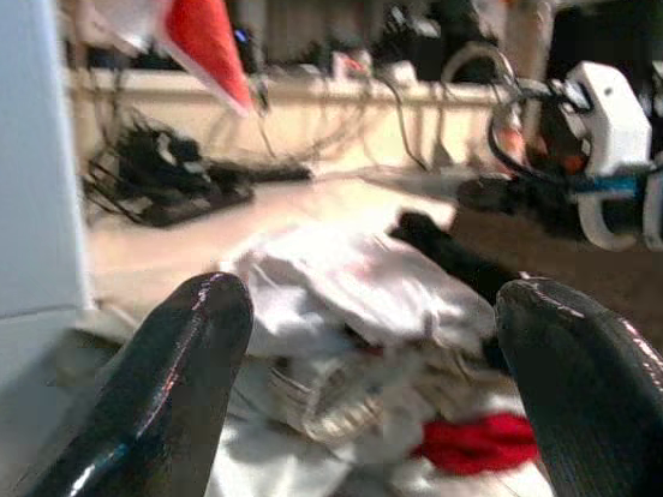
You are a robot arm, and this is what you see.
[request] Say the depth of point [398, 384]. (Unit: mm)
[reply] 333 mm
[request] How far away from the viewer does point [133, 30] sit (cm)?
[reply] 42.6 cm
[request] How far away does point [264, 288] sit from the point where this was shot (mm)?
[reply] 302 mm
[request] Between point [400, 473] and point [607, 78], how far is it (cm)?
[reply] 28.9 cm
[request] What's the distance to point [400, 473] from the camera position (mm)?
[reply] 328 mm
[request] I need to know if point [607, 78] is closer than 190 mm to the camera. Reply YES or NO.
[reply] NO
